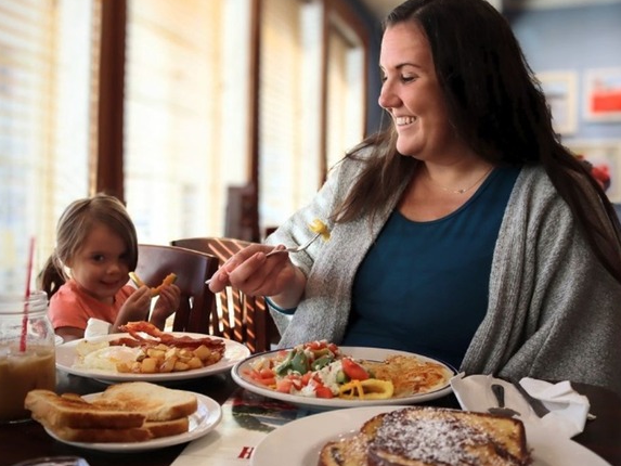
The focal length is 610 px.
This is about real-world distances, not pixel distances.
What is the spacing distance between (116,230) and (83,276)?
12 centimetres

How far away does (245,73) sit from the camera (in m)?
2.68

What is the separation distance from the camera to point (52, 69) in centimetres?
131

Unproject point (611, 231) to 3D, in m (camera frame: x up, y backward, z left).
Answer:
(0.00, -0.94, -0.45)

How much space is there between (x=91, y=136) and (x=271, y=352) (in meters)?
1.07

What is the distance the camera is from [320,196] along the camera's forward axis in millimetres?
1149

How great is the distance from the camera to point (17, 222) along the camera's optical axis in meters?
0.96

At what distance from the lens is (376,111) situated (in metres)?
1.19

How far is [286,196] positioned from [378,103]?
68.0 inches

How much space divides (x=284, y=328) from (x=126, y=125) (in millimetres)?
938

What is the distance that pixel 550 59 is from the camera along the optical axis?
3216 millimetres

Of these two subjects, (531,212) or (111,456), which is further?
(531,212)

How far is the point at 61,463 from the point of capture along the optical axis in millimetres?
392

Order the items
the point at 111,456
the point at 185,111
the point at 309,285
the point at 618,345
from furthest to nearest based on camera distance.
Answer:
1. the point at 185,111
2. the point at 309,285
3. the point at 618,345
4. the point at 111,456

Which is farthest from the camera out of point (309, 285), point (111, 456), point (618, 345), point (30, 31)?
point (30, 31)

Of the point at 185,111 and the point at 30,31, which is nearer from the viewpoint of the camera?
the point at 30,31

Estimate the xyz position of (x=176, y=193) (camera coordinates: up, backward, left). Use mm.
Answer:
(142, -2168, 482)

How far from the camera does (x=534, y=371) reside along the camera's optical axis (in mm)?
867

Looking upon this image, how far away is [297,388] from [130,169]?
1.35m

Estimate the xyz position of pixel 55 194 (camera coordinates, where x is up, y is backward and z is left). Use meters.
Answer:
(0.08, -1.19, 0.51)

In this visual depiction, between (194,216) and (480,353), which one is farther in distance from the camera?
(194,216)

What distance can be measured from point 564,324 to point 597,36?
267 centimetres

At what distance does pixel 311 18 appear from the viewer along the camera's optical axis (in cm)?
263
